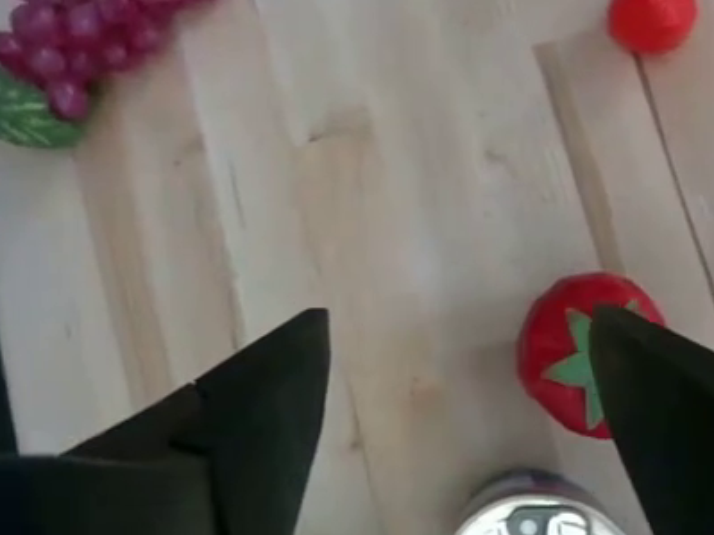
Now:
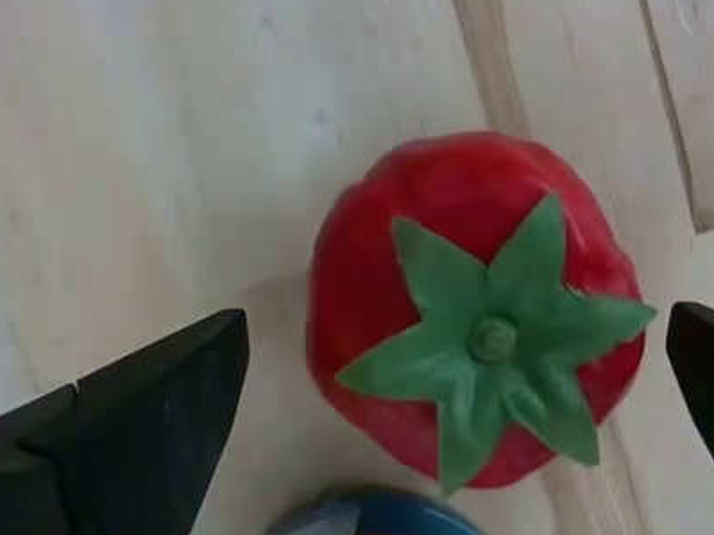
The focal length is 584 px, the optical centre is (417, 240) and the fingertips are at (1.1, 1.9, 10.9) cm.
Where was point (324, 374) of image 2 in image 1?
[532, 377]
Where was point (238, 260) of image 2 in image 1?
[467, 333]
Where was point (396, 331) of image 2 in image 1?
[568, 355]
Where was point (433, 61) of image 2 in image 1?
[571, 233]
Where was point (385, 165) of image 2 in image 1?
[560, 284]
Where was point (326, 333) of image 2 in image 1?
[535, 358]
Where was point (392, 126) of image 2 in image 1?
[549, 267]
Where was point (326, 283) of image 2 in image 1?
[535, 336]
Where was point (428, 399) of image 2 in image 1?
[582, 386]
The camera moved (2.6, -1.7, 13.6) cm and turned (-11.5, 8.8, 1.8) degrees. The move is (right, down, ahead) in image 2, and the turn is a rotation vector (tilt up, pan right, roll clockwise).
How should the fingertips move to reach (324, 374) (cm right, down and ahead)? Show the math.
Match in image 1: (532, 377)
Lens distortion: small
With the camera's turn undone = (532, 377) rotated by (11.5, -8.8, -1.8) degrees = (441, 254)
Shift in y = 254 - 374 = -120 px
Pixels from centre = 254 - 240 = 14 px
Depth = (focal length · move down - pixels from centre · move ahead) / shift = (584 · (-1.7) - 14 · 13.6) / (-120) = (-992.8 - 190.4) / (-120) = -1183.2 / (-120) = 9.9 cm
Right of the camera = (x - centre x) · depth / focal length = (324 - 417) · 9.9 / 584 = -1.6 cm
Down from the camera = (y - centre y) · depth / focal length = (374 - 240) · 9.9 / 584 = 2.3 cm
From the fingertips = (right, down, depth) - fingertips = (-1.6, 2.3, 9.9) - (1.1, 1.9, 10.9) = (-2.7, 0.4, -1.0) cm
Would the fingertips close on that exact spot? maybe
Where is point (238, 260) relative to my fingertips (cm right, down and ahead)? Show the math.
Match in image 1: (467, 333)
Lens distortion: small
With the camera's turn undone = (467, 333) rotated by (11.5, -8.8, -1.8) degrees = (378, 215)
Shift in x = 378 - 238 = 140 px
Pixels from centre = 378 - 417 = -39 px
Depth = (focal length · move right - pixels from centre · move ahead) / shift = (584 · 2.6 - (-39) · 13.6) / 140 = (1518.4 - (-530.4)) / 140 = 2048.8 / 140 = 14.6 cm
Right of the camera = (x - centre x) · depth / focal length = (238 - 417) · 14.6 / 584 = -4.5 cm
Down from the camera = (y - centre y) · depth / focal length = (260 - 240) · 14.6 / 584 = 0.5 cm
From the fingertips = (right, down, depth) - fingertips = (-4.5, 0.5, 14.6) - (1.1, 1.9, 10.9) = (-5.6, -1.4, 3.7) cm
Would the fingertips close on that exact spot? no
